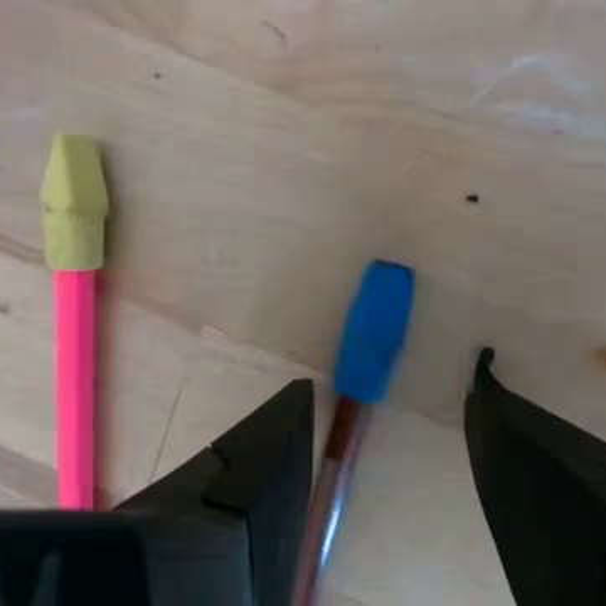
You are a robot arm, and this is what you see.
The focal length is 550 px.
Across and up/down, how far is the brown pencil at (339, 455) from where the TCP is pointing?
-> 1.0 centimeters to the left, 0.9 centimeters down
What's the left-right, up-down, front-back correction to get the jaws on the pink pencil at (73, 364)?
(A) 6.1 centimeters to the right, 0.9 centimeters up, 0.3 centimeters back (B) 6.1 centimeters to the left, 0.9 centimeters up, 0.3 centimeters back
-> B
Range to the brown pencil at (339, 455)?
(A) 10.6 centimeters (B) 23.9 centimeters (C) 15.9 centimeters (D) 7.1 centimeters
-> A
